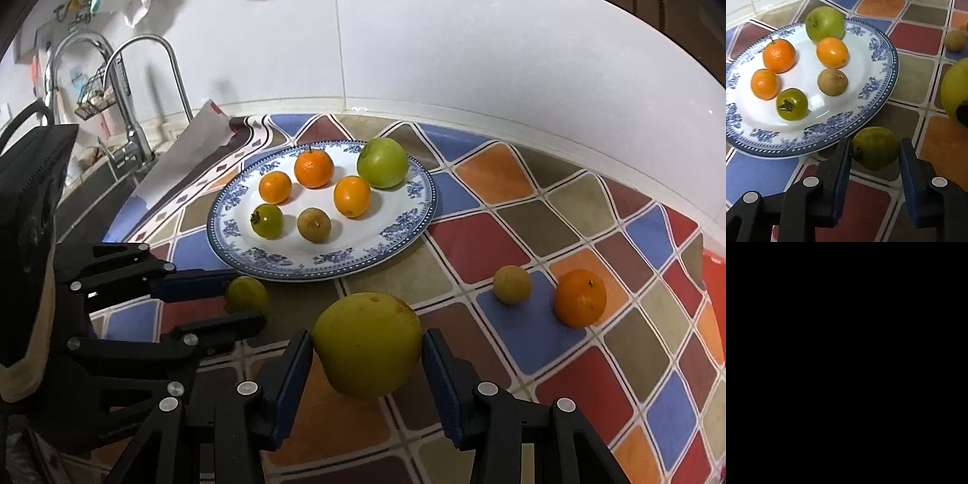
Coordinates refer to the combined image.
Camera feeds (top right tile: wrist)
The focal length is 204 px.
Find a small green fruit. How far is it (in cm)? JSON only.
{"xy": [875, 147], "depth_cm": 11.5}
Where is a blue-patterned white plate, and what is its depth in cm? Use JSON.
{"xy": [877, 52], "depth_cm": 22.3}
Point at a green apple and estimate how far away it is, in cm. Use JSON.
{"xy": [825, 23], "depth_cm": 22.6}
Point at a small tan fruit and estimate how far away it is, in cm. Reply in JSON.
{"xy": [955, 40], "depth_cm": 22.3}
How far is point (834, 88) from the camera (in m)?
0.18
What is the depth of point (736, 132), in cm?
15.6
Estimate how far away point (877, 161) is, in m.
0.12
